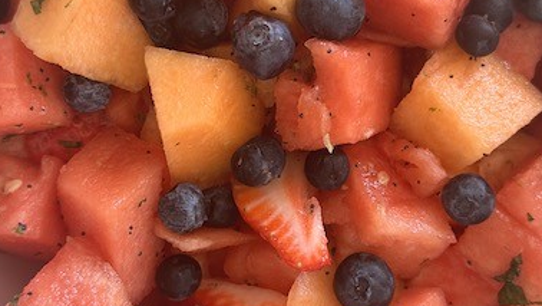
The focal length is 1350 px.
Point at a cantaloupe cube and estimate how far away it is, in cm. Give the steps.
Position in the image: (465, 107)
Edges: (392, 121), (541, 92)
Size in the image = √((541 - 392)² + (121 - 92)²) = 152 px
True size ≈ 3.2 cm
Depth = focal length · true size / size in the image = 1350 · 3.2 / 152 = 28.4 cm
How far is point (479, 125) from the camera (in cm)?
28.5
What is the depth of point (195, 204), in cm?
27.9
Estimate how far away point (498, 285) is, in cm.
29.6
